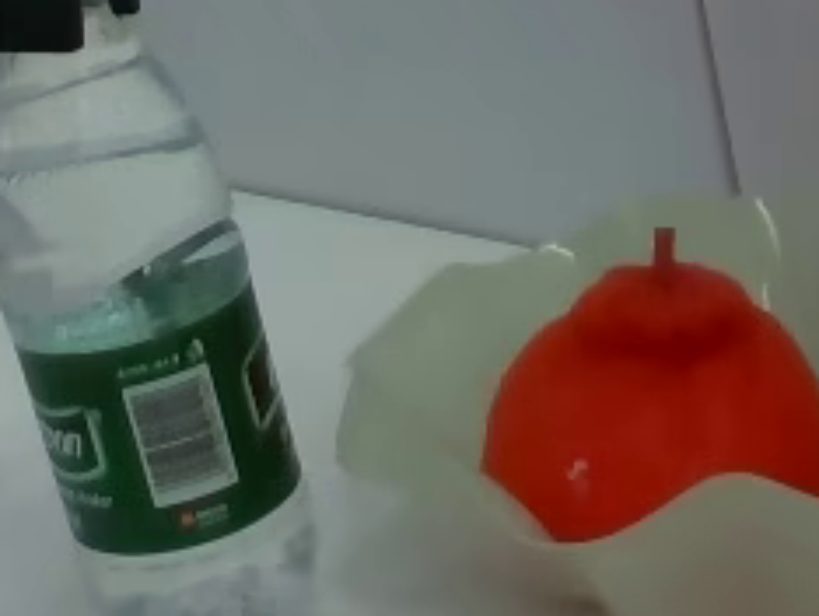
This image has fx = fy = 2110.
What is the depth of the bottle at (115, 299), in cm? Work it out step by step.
Actual size ≈ 6.1 cm
Endpoints: (11, 328), (247, 263)
Size in the image = √((247 - 11)² + (328 - 263)²) = 245 px
Depth = focal length × actual size / size in the image = 2110 × 6.1 / 245 = 52.5 cm
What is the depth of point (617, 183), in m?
0.746
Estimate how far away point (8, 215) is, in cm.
51.3
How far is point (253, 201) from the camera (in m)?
0.962
